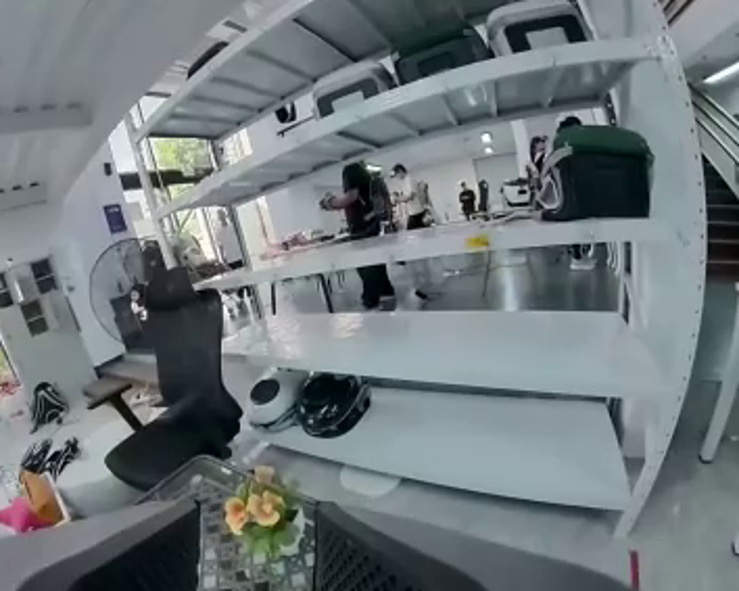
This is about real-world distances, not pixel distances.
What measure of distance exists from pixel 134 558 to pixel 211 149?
2157 millimetres

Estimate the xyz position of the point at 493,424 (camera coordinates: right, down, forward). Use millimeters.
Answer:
(576, 545, 1375)

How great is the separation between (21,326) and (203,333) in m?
3.308

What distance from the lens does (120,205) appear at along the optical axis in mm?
3727

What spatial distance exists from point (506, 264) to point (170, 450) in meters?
3.955

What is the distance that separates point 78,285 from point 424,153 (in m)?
6.323

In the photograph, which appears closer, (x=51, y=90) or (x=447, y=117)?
(x=447, y=117)

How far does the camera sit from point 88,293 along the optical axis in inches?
119.59

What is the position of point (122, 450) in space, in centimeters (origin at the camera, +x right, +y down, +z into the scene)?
(-103.7, 66.2, 96.8)

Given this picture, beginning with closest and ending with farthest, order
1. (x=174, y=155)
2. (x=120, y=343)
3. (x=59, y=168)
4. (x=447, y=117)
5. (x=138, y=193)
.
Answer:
(x=447, y=117)
(x=59, y=168)
(x=120, y=343)
(x=138, y=193)
(x=174, y=155)

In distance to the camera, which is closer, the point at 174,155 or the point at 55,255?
the point at 55,255

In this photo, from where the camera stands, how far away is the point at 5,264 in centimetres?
213.1

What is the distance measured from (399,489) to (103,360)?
3995 mm

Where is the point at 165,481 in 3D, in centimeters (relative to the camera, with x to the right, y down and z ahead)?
(-45.5, 43.8, 55.0)

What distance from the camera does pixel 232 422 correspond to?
1142 millimetres

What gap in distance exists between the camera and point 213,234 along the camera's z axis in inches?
210.30

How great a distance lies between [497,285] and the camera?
331.2 cm

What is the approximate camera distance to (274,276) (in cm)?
117.8

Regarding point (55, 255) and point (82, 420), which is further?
point (55, 255)

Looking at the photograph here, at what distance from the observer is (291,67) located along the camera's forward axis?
48.82 inches

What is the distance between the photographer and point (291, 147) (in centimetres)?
98.7

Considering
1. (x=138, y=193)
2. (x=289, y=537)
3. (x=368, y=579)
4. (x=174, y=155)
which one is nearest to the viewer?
(x=368, y=579)

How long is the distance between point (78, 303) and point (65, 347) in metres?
0.617
